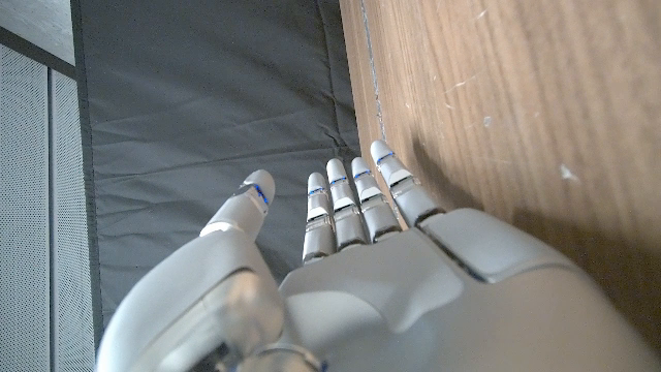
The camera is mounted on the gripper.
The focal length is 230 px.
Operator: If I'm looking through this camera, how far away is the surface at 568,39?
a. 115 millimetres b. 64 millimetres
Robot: b. 64 millimetres
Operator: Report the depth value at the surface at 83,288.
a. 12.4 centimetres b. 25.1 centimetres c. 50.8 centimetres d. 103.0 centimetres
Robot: d. 103.0 centimetres
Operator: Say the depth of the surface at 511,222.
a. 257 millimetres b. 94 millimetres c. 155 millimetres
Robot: b. 94 millimetres
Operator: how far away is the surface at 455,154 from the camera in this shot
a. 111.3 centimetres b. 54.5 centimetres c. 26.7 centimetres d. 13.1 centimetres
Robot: d. 13.1 centimetres
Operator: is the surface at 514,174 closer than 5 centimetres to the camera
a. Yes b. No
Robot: b. No
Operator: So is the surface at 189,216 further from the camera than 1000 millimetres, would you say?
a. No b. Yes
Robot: a. No
